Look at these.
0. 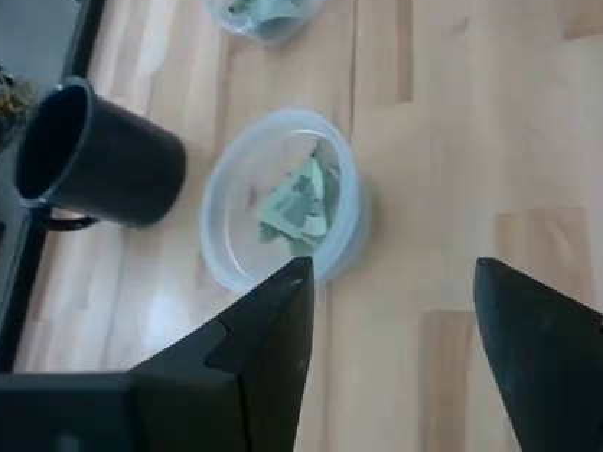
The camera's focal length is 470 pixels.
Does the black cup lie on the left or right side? Left.
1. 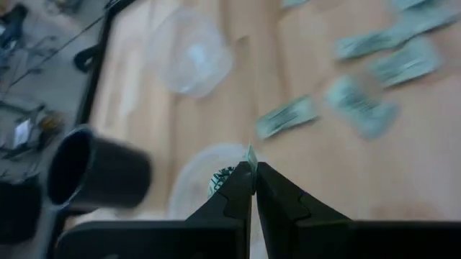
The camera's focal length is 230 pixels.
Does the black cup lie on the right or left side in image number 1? Left.
